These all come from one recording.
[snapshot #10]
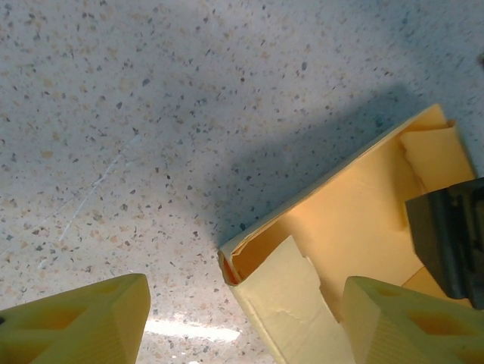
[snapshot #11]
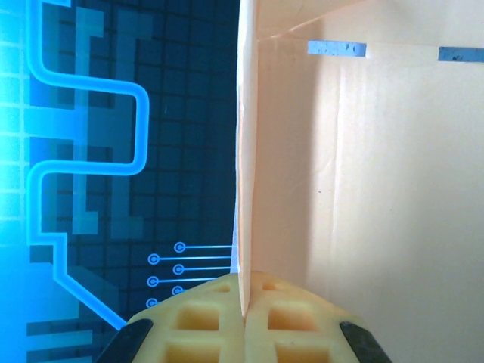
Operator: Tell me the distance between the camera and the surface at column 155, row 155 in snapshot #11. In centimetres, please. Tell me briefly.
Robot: About 43.6 centimeters.
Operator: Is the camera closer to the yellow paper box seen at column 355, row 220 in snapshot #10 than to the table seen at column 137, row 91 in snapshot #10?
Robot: no
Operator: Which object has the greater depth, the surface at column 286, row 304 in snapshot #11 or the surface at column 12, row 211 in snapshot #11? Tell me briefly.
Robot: The surface at column 12, row 211 in snapshot #11.
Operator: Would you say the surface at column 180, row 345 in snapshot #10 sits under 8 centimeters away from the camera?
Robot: no
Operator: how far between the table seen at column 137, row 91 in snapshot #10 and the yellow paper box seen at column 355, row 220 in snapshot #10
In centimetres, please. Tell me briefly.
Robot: About 15.5 centimeters.
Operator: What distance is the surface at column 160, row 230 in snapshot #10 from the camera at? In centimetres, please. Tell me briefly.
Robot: Looks like 16.2 centimeters.
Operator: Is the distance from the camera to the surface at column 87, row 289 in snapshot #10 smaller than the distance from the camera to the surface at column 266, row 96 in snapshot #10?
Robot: yes
